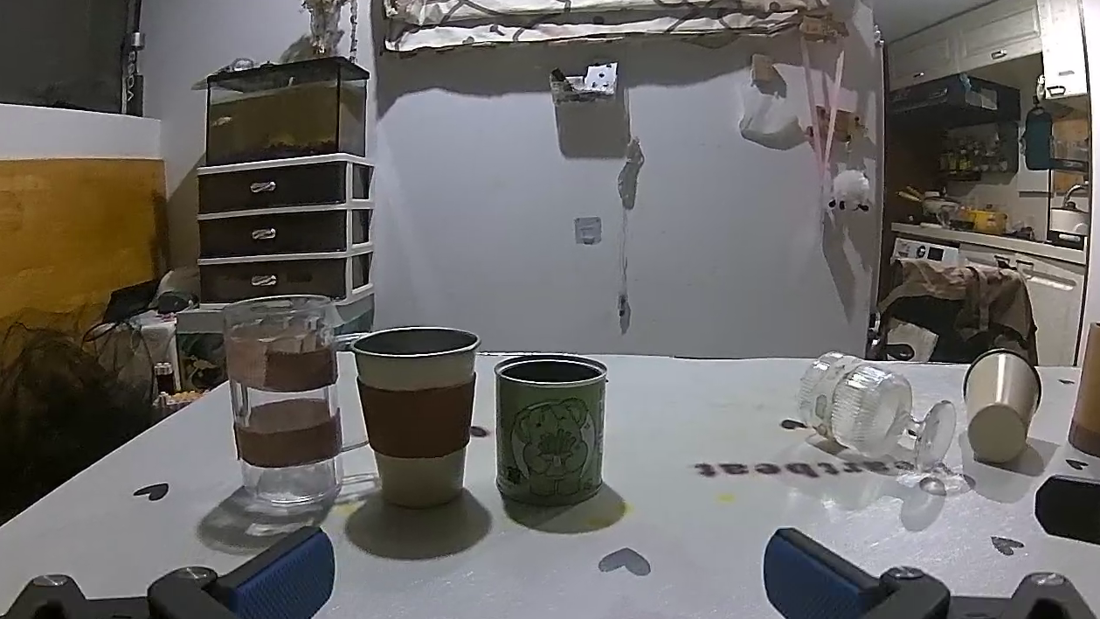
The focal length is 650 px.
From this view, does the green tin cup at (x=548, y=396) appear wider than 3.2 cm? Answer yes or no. Yes
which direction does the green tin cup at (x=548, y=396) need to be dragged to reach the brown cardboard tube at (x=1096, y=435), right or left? Right
